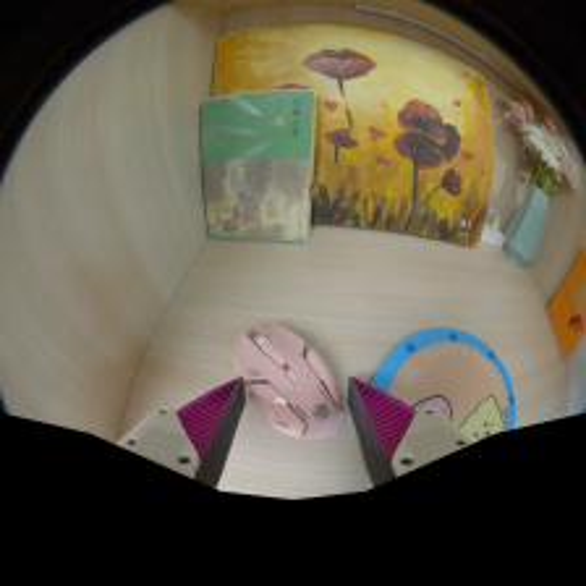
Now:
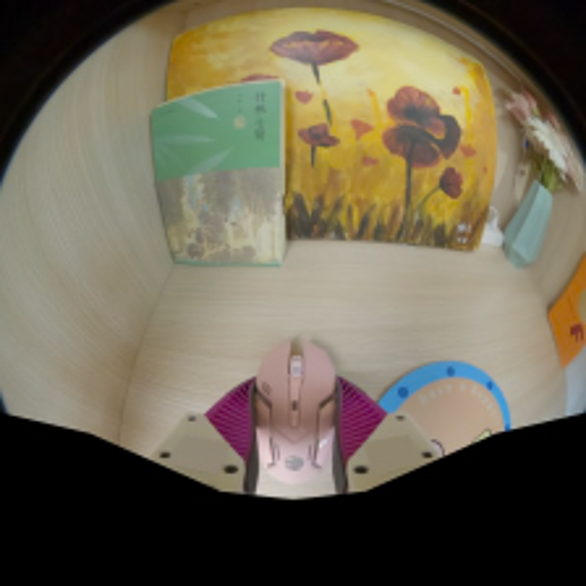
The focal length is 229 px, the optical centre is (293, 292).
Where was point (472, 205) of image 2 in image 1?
[471, 203]
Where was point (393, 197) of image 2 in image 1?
[402, 192]
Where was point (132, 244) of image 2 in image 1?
[177, 210]
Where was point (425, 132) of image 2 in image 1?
[429, 138]
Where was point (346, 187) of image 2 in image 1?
[363, 181]
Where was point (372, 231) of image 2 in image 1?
[384, 221]
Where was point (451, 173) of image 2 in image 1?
[452, 174]
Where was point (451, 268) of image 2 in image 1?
[453, 258]
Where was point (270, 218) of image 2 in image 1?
[299, 201]
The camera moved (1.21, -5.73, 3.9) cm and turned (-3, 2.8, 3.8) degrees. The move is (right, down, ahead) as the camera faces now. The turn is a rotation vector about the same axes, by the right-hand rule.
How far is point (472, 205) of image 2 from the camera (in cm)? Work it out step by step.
Same point in image 1: (471, 203)
Lens distortion: too large to triangulate
Depth ≈ 25.3 cm
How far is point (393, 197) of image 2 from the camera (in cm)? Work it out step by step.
Same point in image 1: (402, 192)
Lens distortion: too large to triangulate
Depth ≈ 27.2 cm
